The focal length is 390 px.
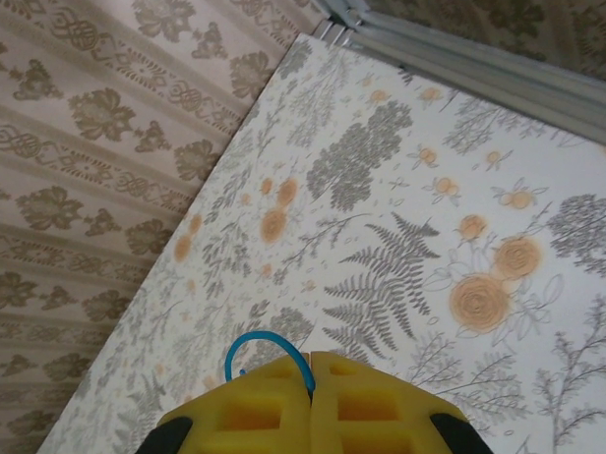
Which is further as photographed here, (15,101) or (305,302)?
(15,101)

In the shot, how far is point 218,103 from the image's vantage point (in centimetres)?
51.9

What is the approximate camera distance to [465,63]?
1.123 feet

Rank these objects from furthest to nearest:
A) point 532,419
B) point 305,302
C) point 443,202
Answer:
point 305,302 → point 443,202 → point 532,419

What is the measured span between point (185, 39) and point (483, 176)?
0.37 meters

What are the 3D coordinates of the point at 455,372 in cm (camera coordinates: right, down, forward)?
(10.9, 10.4, 27.2)

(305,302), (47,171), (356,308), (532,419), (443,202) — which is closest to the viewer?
(532,419)

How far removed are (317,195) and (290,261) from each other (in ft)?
0.25

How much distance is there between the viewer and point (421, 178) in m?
0.33

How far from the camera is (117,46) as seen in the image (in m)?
0.42

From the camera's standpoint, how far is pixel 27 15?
0.37 metres

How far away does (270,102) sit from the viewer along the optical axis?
513 millimetres

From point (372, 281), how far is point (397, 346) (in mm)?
59

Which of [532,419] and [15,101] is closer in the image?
[532,419]

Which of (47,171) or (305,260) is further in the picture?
(47,171)

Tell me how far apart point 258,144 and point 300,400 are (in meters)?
0.46

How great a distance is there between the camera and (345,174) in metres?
0.39

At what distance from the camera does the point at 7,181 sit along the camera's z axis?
444 millimetres

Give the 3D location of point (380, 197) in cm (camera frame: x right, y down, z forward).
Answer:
(7.2, -2.8, 35.7)

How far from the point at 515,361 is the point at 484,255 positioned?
0.246ft

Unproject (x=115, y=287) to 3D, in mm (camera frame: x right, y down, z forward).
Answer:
(-295, 95, 603)

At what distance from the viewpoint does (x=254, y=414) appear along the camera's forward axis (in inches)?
2.90

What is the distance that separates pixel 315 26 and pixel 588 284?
1.482 feet
